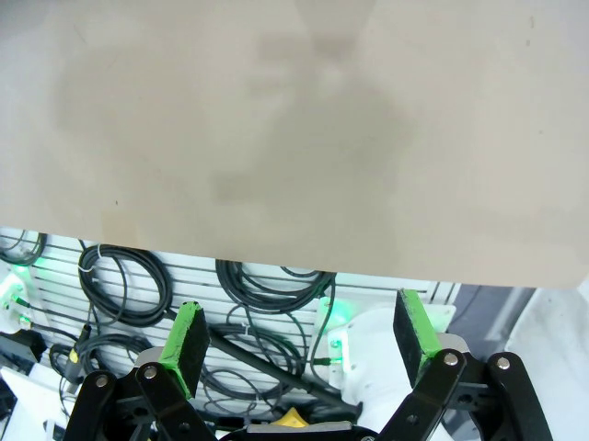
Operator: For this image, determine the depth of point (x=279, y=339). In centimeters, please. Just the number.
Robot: 57.7
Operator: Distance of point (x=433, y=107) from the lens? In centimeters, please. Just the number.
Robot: 25.6
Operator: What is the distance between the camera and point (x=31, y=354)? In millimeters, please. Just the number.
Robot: 585
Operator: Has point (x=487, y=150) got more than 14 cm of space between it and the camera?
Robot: Yep.
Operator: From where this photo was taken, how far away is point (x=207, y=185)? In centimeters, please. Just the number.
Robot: 29.6
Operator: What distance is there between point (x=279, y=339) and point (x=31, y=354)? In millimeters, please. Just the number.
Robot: 620
